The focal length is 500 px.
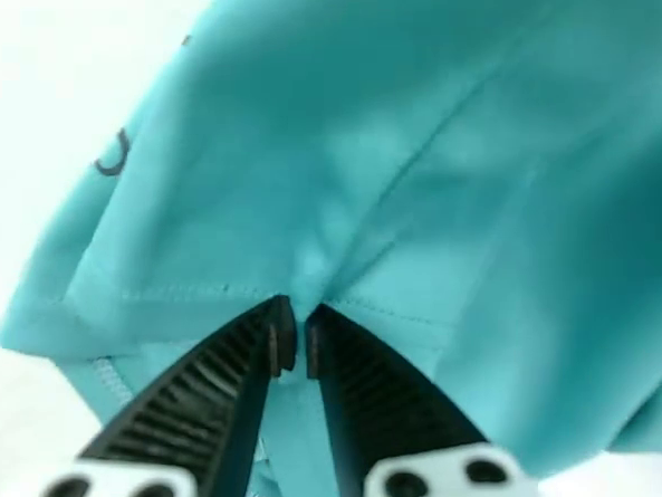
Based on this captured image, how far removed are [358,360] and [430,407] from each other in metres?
0.02

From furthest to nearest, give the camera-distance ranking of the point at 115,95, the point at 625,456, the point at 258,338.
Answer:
the point at 625,456, the point at 115,95, the point at 258,338

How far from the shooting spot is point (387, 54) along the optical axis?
0.397ft

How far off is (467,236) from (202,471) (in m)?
0.09

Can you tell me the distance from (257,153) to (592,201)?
0.09 meters

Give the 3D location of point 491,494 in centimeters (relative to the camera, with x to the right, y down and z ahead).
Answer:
(2.3, 3.5, 7.2)

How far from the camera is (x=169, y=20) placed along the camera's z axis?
0.13 metres

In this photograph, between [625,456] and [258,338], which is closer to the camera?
[258,338]

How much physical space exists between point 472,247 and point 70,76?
0.393ft

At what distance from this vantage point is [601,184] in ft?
0.44

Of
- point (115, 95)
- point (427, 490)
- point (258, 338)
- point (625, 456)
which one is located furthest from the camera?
point (625, 456)

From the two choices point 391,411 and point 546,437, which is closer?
point 391,411

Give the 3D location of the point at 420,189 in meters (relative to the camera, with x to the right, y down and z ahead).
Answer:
(0.024, -0.016, 0.134)

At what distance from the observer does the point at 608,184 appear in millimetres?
134

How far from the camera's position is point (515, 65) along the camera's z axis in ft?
0.41

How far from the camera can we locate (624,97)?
0.413 feet

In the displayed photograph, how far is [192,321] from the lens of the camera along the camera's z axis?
0.14 m

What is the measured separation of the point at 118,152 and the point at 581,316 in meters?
0.14

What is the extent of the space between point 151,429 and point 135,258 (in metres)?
0.06

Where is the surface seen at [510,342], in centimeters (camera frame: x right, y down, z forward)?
(5.3, 2.7, 15.0)

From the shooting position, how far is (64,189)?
14.7 centimetres

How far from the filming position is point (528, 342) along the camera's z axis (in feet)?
0.49

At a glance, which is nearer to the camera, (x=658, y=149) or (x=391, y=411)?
(x=391, y=411)
